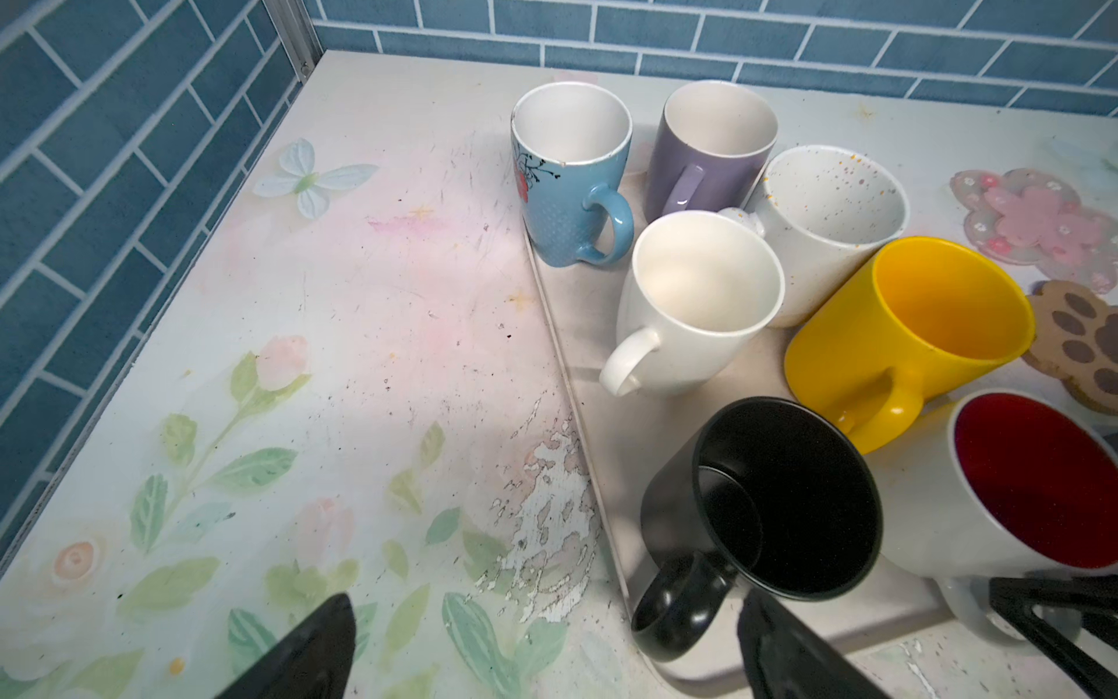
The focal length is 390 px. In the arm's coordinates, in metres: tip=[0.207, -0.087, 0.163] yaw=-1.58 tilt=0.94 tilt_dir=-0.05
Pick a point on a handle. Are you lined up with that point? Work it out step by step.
Handle: at (642, 343)
Going straight down, the gripper lands at: (532, 589)
Offset right in the image ~ 0.056 m
Offset up in the image ~ 0.110 m
Image right, in the arm's axes = (cos(yaw), sin(yaw)) = (cos(-1.58), sin(-1.58)) = (-0.009, -1.000)
Image up, in the arm's axes = (-sin(yaw), cos(yaw)) = (1.000, -0.009)
Move = offset right * image right + offset up * image up = 0.056 * (-0.009, -1.000) + 0.110 * (1.000, -0.009) = (0.109, -0.057) m
Target = tip + move = (0.207, -0.087) + (0.109, -0.057) = (0.316, -0.144) m
Length of the move = sqrt(0.109**2 + (-0.057)**2) = 0.123 m
Lined up (within 0.02 m)? 0.123 >= 0.02, so no
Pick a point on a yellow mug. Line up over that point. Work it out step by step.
Yellow mug: at (926, 321)
Going straight down, the gripper lands at: (532, 589)
Offset right in the image ~ 0.256 m
Offset up in the image ~ 0.145 m
Image right, in the arm's axes = (cos(yaw), sin(yaw)) = (cos(-1.58), sin(-1.58)) = (-0.009, -1.000)
Image up, in the arm's axes = (-sin(yaw), cos(yaw)) = (1.000, -0.009)
Move = offset right * image right + offset up * image up = 0.256 * (-0.009, -1.000) + 0.145 * (1.000, -0.009) = (0.143, -0.257) m
Target = tip + move = (0.207, -0.087) + (0.143, -0.257) = (0.350, -0.344) m
Length of the move = sqrt(0.143**2 + (-0.257)**2) = 0.294 m
Lined up before the move (within 0.02 m)? 0.294 >= 0.02, so no
